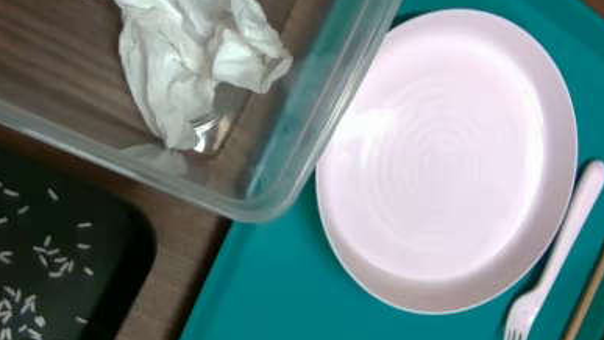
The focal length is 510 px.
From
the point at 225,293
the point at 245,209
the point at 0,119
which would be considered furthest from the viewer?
the point at 225,293

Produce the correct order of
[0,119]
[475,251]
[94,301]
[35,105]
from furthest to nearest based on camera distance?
1. [475,251]
2. [94,301]
3. [35,105]
4. [0,119]

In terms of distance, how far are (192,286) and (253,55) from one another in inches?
5.35

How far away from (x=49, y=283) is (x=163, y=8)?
5.99 inches

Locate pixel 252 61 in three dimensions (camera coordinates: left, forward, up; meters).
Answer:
(0.024, 0.246, 0.052)

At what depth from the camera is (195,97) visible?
10.24 inches

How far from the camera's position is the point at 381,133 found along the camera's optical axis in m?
0.31

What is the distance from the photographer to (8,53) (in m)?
0.24

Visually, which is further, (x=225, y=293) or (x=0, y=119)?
(x=225, y=293)

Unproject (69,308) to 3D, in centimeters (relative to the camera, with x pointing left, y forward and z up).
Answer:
(12.3, 26.4, -7.3)

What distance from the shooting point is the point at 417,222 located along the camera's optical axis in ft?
1.08

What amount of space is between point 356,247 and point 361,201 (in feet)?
0.09

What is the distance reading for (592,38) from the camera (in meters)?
0.35

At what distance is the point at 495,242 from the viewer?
1.142 feet

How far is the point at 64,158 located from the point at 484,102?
253 mm

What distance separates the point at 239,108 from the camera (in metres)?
0.28

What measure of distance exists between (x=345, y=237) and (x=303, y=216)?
0.03 m

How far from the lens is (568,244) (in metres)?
0.37

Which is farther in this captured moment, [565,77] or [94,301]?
[565,77]

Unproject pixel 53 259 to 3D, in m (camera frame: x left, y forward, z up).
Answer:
(0.129, 0.258, -0.047)

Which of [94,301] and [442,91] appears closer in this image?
[94,301]

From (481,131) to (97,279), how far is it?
0.25m

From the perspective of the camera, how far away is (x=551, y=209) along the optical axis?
34.6 centimetres
